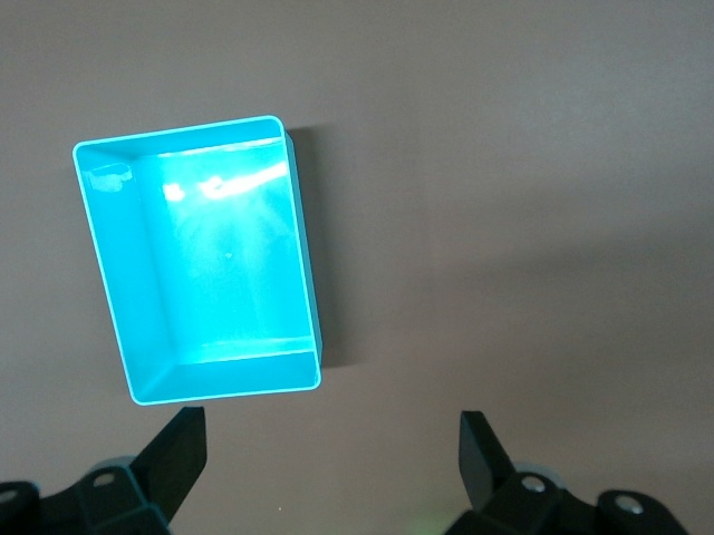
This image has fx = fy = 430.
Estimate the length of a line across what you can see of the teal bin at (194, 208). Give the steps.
Physical span: about 32.5 cm
Edge pixels: (180, 129), (218, 397)
Span in pixels = sqrt((218 - 180)^2 + (397 - 129)^2) = 271 px
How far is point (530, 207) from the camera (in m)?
0.574
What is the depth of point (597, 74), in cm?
53.9
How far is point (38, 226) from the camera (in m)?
0.596
